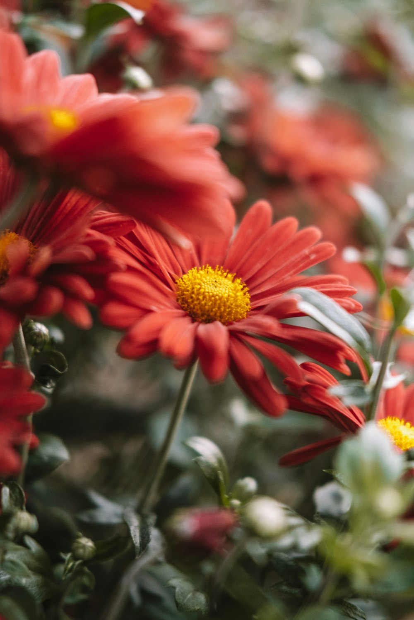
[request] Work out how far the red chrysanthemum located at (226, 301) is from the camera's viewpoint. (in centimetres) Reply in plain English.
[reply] The red chrysanthemum located at (226, 301) has a depth from the camera of 19.9 centimetres.
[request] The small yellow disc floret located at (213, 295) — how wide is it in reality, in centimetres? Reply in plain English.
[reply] The small yellow disc floret located at (213, 295) is approximately 1.8 centimetres in width.
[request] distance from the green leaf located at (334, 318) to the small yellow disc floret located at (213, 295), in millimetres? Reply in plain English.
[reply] distance from the green leaf located at (334, 318) to the small yellow disc floret located at (213, 295) is roughly 36 millimetres
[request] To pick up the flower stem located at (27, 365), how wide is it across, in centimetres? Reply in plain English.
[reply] To grasp the flower stem located at (27, 365), the gripper must open about 0.3 centimetres.
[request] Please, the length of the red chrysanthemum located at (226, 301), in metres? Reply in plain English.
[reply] Tip to tip, the red chrysanthemum located at (226, 301) measures about 0.056 metres.
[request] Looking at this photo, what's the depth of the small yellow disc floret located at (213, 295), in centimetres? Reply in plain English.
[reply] In this image, the depth of the small yellow disc floret located at (213, 295) is roughly 19.7 centimetres.
